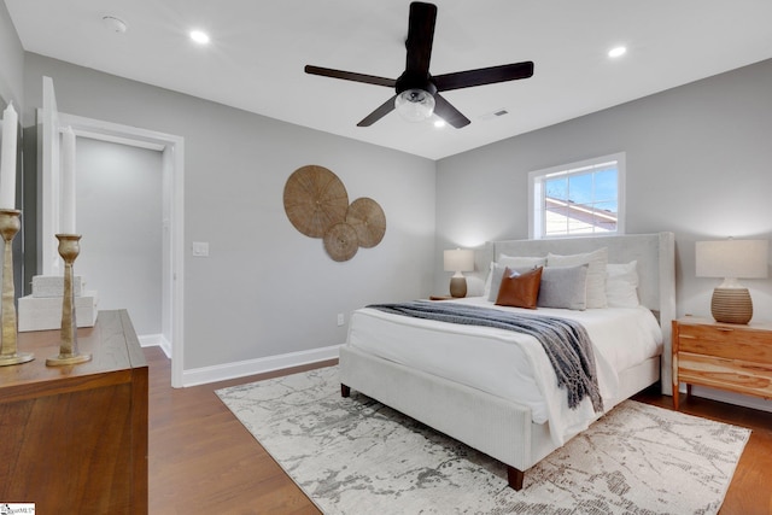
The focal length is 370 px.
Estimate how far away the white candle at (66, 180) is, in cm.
99.4
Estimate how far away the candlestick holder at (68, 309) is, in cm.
83.3
